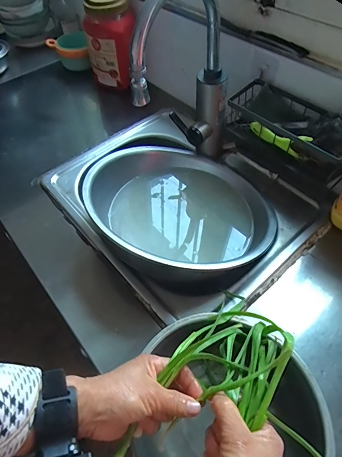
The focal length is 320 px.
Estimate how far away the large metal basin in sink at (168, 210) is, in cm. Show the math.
Edge pixels: (90, 218), (277, 220)
Physical span ≈ 34.6 cm
Apparent span = √((277 - 90)² + (220 - 218)²) = 187 px
Depth = focal length × physical span / apparent span = 320 × 34.6 / 187 = 59.2 cm
